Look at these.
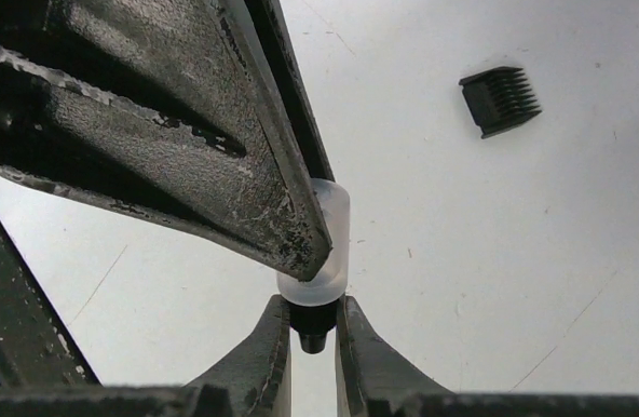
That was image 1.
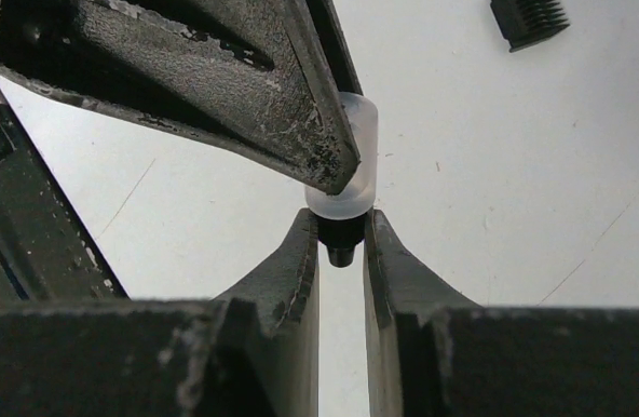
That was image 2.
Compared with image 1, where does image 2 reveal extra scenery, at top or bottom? bottom
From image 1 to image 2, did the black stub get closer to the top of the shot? yes
